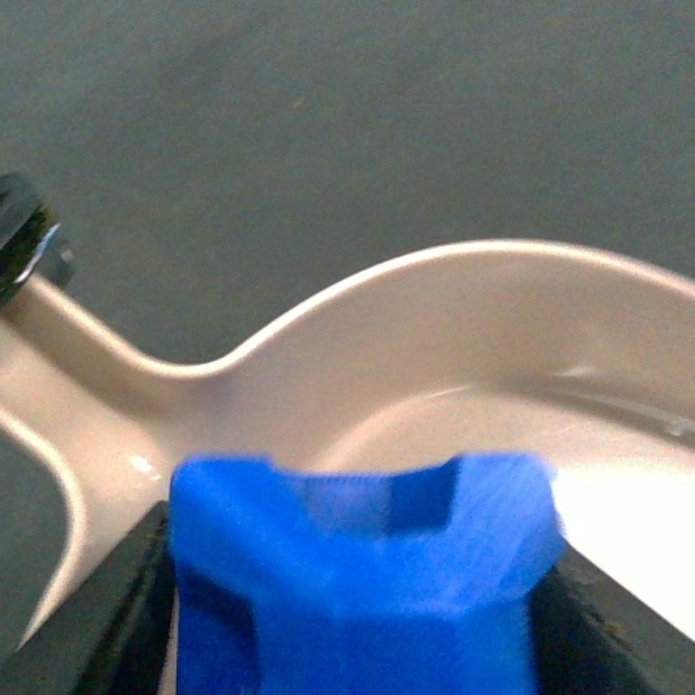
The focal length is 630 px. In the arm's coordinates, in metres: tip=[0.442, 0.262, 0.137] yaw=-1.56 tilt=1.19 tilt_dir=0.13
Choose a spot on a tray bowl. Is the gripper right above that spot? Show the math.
Tray bowl: pixel (513, 355)
Spot straight below the gripper: (330, 524)
Error right in the image ≈ 0.042 m
Error up in the image ≈ 0.065 m
Image right, in the arm's axes = (cos(yaw), sin(yaw)) = (cos(-1.56), sin(-1.56)) = (0.011, -1.000)
Image up, in the arm's axes = (-sin(yaw), cos(yaw)) = (1.000, 0.011)
Move = error right × image right + error up × image up = 0.042 × (0.011, -1.000) + 0.065 × (1.000, 0.011) = (0.065, -0.041) m
New position = tip + move = (0.442, 0.262) + (0.065, -0.041) = (0.507, 0.221) m
Distance to move = √(0.065² + (-0.041)²) = 0.077 m
Lined up (within 0.02 m)? 0.077 ≥ 0.02, so no
